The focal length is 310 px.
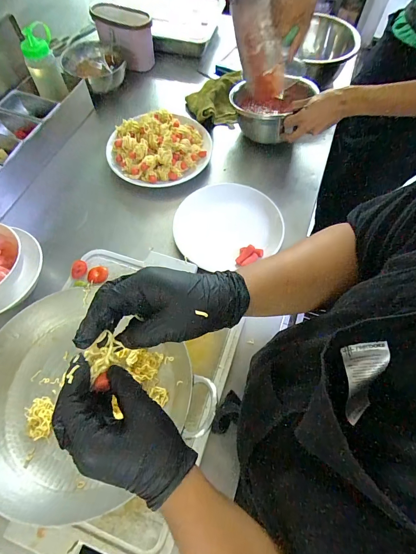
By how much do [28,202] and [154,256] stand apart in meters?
0.398

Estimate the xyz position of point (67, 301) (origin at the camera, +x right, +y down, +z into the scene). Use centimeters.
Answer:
(-24.2, 4.3, 52.8)

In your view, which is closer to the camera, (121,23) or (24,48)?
(24,48)

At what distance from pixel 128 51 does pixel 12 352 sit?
1034mm

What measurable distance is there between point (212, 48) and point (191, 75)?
0.115 metres

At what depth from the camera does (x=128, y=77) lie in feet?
3.076

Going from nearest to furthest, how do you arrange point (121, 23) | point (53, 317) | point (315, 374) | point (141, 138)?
point (315, 374)
point (53, 317)
point (141, 138)
point (121, 23)

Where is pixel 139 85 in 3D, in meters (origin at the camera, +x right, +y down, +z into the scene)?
(-0.215, -0.598, 0.954)

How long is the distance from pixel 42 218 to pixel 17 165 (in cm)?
13.8

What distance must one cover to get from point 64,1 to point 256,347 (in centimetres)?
227.7

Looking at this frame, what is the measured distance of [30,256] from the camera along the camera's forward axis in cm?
57.1

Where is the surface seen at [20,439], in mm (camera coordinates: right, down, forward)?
(-286, 248, 468)

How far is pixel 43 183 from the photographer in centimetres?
77.5

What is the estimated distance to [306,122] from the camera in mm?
667

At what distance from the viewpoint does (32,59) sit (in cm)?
76.2

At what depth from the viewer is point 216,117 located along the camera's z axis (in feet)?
2.818

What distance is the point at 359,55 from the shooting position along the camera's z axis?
801 mm

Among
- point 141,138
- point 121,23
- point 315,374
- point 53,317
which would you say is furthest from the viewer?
point 121,23

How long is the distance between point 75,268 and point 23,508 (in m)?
0.377

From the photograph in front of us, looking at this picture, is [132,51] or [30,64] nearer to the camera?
[30,64]

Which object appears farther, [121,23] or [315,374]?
[121,23]

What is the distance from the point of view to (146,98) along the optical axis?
0.971m

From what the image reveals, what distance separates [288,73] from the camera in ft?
2.598
